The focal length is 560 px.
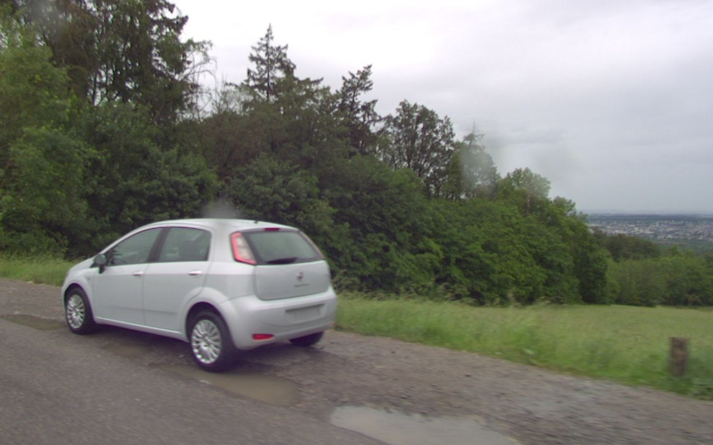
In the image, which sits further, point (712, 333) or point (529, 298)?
point (529, 298)

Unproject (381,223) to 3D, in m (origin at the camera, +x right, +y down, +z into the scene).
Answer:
(2.21, 0.11, 52.42)

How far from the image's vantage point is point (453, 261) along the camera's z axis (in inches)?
2454

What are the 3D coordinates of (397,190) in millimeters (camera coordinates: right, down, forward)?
(3896, -3058, 56116)

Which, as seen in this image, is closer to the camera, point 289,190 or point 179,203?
point 179,203

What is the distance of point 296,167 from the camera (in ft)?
148

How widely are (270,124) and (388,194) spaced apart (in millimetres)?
13053

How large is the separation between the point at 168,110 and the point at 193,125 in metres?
4.05

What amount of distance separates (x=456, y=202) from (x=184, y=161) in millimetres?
47838

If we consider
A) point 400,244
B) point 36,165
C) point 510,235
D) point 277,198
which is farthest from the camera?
point 510,235

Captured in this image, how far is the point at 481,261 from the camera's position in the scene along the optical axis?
66.6 meters

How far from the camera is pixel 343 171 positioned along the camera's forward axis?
51795mm

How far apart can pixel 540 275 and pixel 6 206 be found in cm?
6895

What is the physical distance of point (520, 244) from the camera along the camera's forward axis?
78795 mm

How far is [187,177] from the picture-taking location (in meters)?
34.4

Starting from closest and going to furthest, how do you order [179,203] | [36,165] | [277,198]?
[36,165]
[179,203]
[277,198]

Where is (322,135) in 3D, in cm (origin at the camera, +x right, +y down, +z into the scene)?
(-310, -755, 4960)

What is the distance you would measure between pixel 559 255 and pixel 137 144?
67671 millimetres

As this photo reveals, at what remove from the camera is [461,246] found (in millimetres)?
64068

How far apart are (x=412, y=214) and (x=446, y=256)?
8.24 metres

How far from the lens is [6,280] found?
40.0 ft

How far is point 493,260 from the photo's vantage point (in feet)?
214

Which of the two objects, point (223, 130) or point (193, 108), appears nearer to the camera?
point (223, 130)
